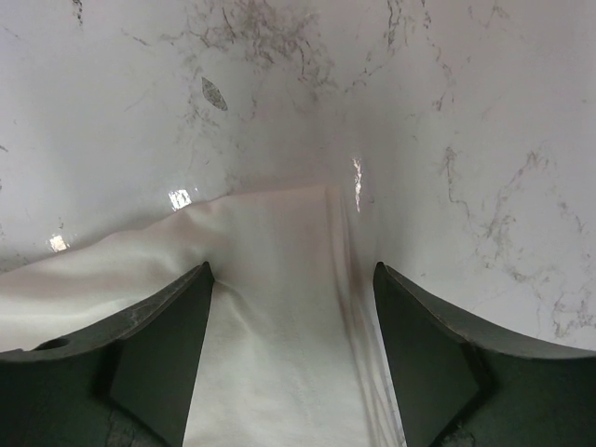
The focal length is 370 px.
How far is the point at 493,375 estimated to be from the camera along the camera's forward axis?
61 mm

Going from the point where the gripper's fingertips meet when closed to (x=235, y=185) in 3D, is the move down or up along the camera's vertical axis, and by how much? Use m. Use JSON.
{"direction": "up", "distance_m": 0.036}

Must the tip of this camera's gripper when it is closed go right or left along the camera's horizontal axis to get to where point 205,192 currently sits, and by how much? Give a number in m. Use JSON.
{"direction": "left", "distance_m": 0.034}

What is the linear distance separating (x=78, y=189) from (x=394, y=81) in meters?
0.13

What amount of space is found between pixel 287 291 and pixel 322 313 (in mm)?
18

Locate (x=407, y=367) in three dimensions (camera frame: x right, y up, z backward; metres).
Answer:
(0.033, -0.042, -0.107)

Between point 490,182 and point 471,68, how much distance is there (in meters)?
0.04

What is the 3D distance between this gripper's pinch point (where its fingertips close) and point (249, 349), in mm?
44

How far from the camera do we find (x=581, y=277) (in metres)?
0.15

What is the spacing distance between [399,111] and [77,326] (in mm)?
159

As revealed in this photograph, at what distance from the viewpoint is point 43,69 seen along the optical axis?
13.3cm

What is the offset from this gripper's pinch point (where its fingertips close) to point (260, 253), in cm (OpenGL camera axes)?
(-1.3, 0.9, -0.2)

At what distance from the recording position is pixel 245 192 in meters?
0.14

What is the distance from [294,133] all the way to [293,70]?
2.2 centimetres

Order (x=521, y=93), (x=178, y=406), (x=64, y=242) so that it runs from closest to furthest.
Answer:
1. (x=178, y=406)
2. (x=521, y=93)
3. (x=64, y=242)

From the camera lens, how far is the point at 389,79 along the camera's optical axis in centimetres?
13.1

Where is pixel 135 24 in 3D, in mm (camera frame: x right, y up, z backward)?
(-57, 71, -128)

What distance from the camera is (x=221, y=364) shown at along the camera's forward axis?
16.6cm

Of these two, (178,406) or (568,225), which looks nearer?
(178,406)

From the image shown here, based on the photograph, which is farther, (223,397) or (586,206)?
(223,397)

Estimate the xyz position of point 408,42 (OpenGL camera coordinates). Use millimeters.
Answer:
(39, 64, -127)

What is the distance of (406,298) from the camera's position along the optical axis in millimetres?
107

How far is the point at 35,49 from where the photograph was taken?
13.2cm

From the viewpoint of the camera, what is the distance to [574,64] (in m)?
0.13

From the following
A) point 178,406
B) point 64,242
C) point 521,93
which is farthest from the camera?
point 64,242

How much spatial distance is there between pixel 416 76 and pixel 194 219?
10.1cm

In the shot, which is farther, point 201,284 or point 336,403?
point 336,403
